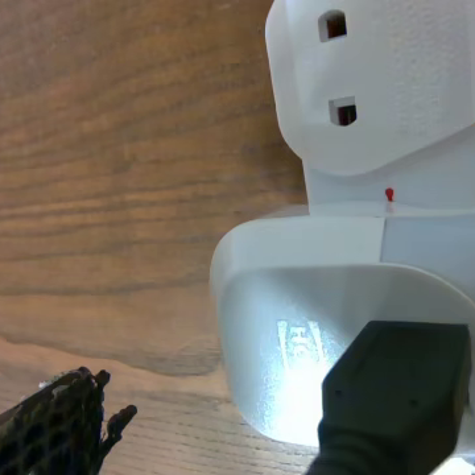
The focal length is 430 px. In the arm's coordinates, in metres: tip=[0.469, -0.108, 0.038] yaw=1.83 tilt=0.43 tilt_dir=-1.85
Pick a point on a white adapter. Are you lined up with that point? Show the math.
White adapter: at (441, 93)
Where the gripper would land: (297, 392)
Offset right in the picture ≈ 0.024 m
Offset up in the picture ≈ 0.065 m
Picture right, in the arm's axes = (cos(yaw), sin(yaw)) = (cos(1.83), sin(1.83)) = (-0.256, 0.967)
Picture up, in the arm's axes = (-sin(yaw), cos(yaw)) = (-0.967, -0.256)
Move = offset right × picture right + offset up × picture up = 0.024 × (-0.256, 0.967) + 0.065 × (-0.967, -0.256) = (-0.069, 0.007) m
New position = tip + move = (0.469, -0.108) + (-0.069, 0.007) = (0.400, -0.101) m
Length of the move = √((-0.069)² + 0.007²) = 0.069 m
Lined up (within 0.02 m)? 0.069 ≥ 0.02, so no
